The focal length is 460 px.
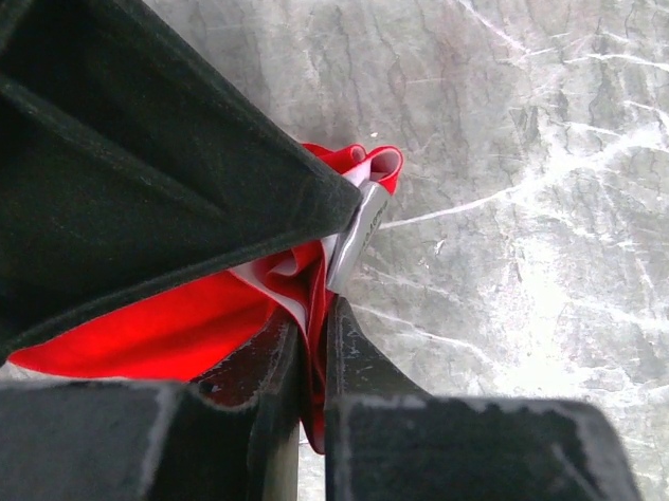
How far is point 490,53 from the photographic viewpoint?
0.154 meters

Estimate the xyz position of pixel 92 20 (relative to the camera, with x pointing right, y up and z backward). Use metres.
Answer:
(-0.039, 0.037, -0.074)

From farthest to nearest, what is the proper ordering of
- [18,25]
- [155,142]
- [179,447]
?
[155,142]
[18,25]
[179,447]

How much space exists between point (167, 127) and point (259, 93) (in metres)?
0.081

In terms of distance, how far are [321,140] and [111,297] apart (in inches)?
3.83

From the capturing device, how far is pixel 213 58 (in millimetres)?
161

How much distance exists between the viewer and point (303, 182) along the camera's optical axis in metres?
0.109

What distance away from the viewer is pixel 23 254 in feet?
0.258

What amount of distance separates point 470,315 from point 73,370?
14.8cm

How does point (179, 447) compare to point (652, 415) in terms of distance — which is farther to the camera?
point (652, 415)

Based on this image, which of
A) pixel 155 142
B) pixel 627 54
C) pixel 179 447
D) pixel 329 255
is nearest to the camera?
pixel 179 447

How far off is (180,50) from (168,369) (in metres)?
0.120

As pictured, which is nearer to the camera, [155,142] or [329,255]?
[155,142]

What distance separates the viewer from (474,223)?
0.533 feet

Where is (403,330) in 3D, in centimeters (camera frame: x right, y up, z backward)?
(2.6, -3.0, -16.9)

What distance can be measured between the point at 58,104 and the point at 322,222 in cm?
6.1

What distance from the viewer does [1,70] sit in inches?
2.60

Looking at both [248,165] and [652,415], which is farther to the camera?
[652,415]

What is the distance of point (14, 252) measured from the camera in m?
0.078

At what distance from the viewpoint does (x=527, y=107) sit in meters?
0.156

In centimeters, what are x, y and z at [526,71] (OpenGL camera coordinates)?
(6.6, 6.1, -15.4)

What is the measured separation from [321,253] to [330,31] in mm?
80

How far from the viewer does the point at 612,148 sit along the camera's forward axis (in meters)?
0.156
